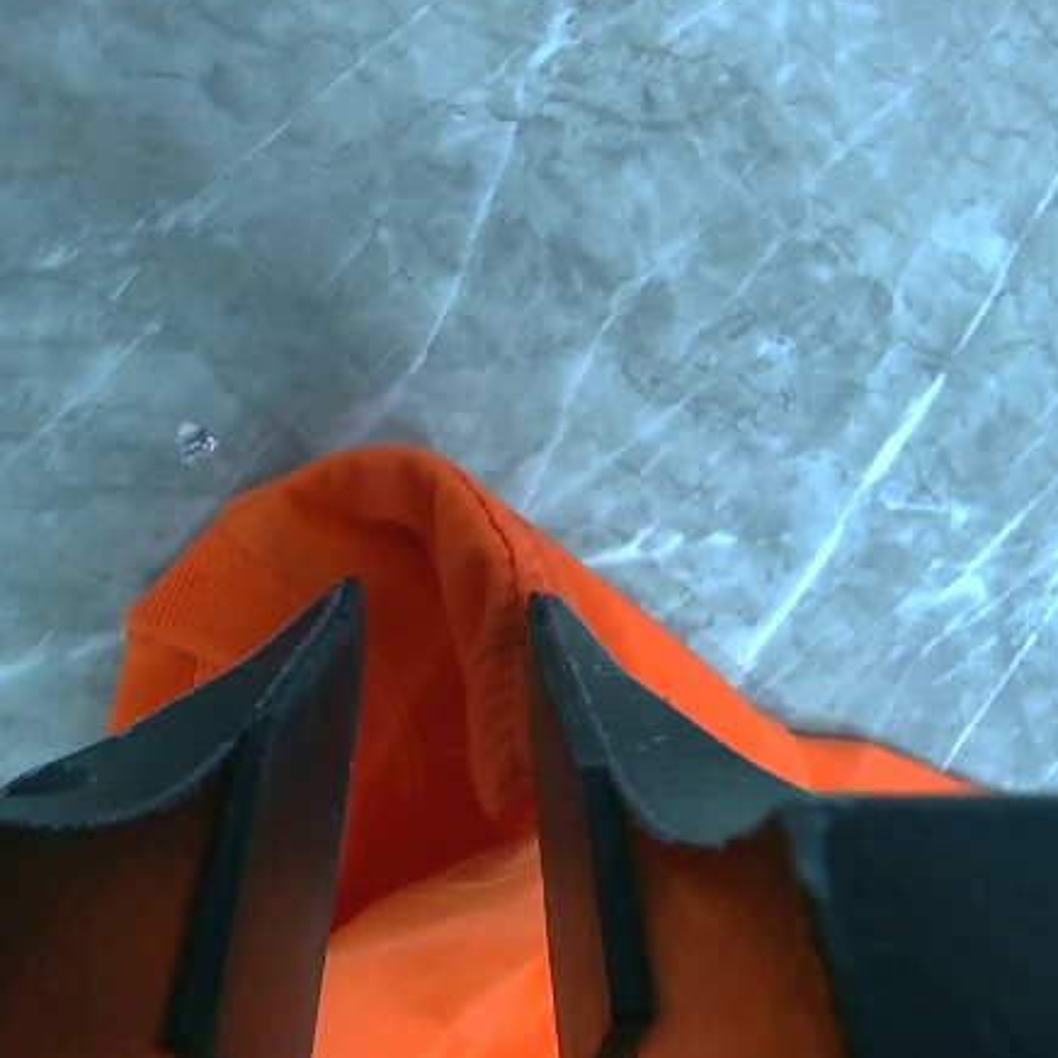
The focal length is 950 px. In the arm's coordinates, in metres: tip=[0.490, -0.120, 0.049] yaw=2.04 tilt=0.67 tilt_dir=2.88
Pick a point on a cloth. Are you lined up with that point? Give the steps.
Cloth: pixel (440, 962)
Where the gripper would land if lowered straight down: (395, 557)
Error right in the image ≈ 0.007 m
Error up in the image ≈ -0.101 m
Image right, in the arm's axes = (cos(yaw), sin(yaw)) = (cos(2.04), sin(2.04)) = (-0.452, 0.892)
Image up, in the arm's axes = (-sin(yaw), cos(yaw)) = (-0.892, -0.452)
Move = error right · image right + error up · image up = 0.007 · (-0.452, 0.892) + (-0.101) · (-0.892, -0.452) = (0.087, 0.052) m
Target = tip + move = (0.490, -0.120) + (0.087, 0.052) = (0.577, -0.068) m
Distance to move = √(0.087² + 0.052²) = 0.101 m
Lined up (within 0.02 m)? 0.101 ≥ 0.02, so no
